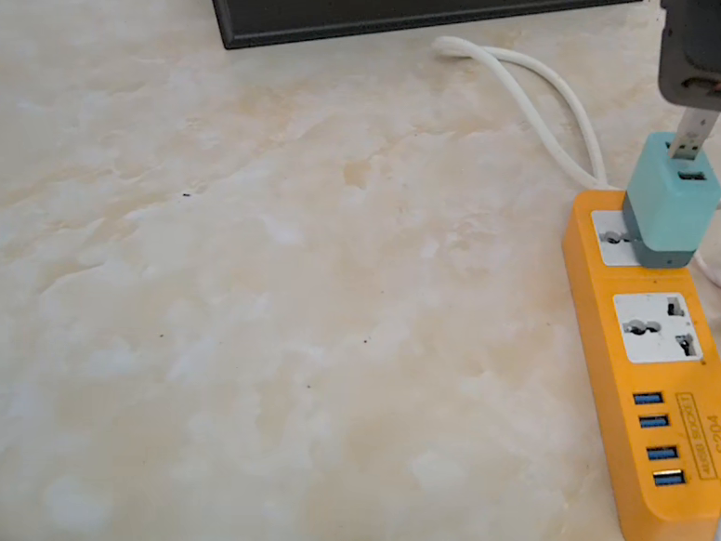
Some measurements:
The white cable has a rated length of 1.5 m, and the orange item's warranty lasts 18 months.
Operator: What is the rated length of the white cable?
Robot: The white cable has a rated length of 1.5 m.
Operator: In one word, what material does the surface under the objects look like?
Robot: Marble
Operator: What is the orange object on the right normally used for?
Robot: Powering and charging several devices
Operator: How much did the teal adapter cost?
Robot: Can't tell from the photo
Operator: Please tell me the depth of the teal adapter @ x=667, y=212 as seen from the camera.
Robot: Its depth is about 23.8 centimetres.
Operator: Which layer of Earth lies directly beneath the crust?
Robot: The mantle
